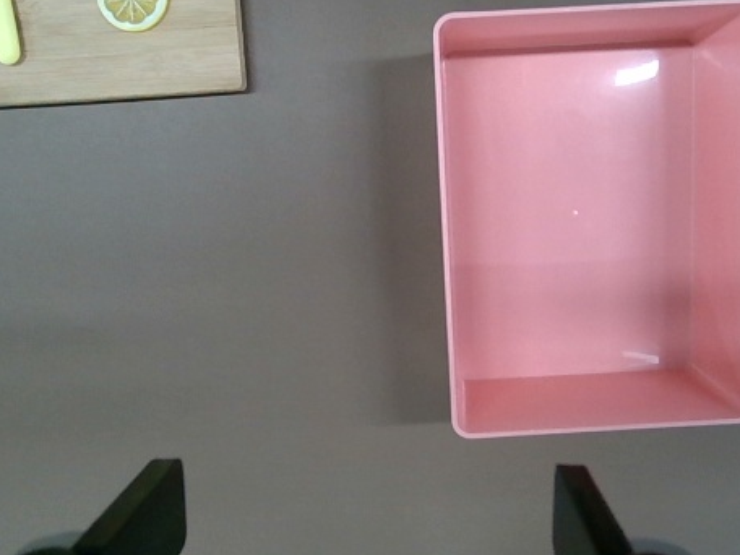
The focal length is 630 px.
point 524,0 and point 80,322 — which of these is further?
point 80,322

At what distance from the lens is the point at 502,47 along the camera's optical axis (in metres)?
0.51

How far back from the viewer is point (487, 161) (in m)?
0.54

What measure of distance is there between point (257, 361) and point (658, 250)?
1.248ft

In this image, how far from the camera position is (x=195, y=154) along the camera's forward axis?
563 mm

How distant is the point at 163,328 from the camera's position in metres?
0.60

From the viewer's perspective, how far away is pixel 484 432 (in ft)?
1.60

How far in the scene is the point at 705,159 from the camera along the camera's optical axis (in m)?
0.51

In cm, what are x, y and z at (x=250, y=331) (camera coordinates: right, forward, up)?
(-10.9, 59.3, -5.0)

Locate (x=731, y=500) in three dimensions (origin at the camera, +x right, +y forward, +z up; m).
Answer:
(0.348, 0.589, -0.216)

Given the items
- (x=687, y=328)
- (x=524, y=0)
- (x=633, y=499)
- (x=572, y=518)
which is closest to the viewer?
(x=572, y=518)

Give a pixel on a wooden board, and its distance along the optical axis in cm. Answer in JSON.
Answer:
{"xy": [64, 8], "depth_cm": 53.7}

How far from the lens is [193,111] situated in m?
0.56

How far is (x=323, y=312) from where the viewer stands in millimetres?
584

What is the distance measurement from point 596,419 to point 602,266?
14.1 cm

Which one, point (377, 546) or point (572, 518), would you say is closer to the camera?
point (572, 518)

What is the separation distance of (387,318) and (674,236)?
27.0cm

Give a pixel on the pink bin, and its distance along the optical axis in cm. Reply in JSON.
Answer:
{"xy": [601, 215], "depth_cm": 54.4}

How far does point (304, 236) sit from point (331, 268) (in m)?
0.04

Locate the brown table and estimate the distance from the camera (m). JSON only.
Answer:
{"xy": [315, 278], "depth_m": 0.578}
